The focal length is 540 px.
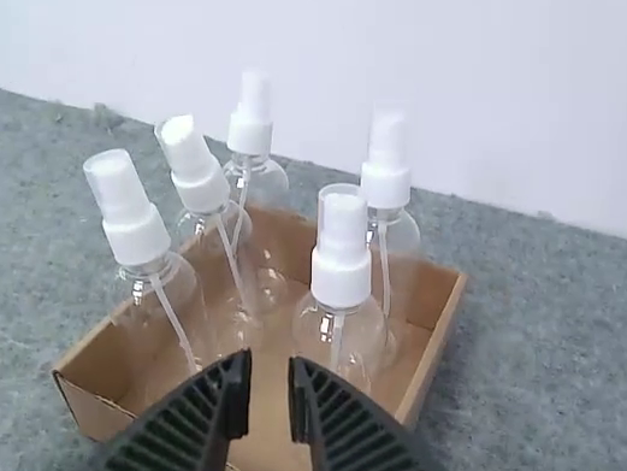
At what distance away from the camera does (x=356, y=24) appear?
1.264 ft

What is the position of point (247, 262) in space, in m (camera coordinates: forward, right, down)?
(0.323, -0.040, 0.016)

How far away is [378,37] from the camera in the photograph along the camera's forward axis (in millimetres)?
385

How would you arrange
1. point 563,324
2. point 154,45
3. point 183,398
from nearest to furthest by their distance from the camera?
1. point 183,398
2. point 563,324
3. point 154,45

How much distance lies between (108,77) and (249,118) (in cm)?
28.7

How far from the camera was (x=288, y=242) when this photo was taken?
34.3cm

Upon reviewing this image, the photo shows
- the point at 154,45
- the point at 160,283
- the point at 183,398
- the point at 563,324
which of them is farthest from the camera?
the point at 154,45

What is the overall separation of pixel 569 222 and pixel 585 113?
8.6cm

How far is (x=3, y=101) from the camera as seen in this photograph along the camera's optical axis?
0.542 m

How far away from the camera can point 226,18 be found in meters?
0.419

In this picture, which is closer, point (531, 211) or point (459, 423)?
point (459, 423)

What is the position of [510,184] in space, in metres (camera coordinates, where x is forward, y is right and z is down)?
(0.412, 0.149, -0.038)

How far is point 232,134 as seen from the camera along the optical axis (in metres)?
0.280

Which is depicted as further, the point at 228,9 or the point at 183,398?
the point at 228,9

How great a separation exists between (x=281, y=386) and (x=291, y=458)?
1.66 inches

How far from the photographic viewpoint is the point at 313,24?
1.302 feet

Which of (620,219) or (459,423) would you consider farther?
(620,219)

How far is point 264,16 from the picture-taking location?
1.332ft

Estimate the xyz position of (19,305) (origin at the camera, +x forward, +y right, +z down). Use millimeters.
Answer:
(345, -187, 45)

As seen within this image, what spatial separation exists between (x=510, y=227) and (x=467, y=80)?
110mm

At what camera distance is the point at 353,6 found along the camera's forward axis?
14.91 inches

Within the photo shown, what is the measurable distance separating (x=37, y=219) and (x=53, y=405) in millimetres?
171

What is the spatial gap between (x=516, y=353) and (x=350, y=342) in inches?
5.51
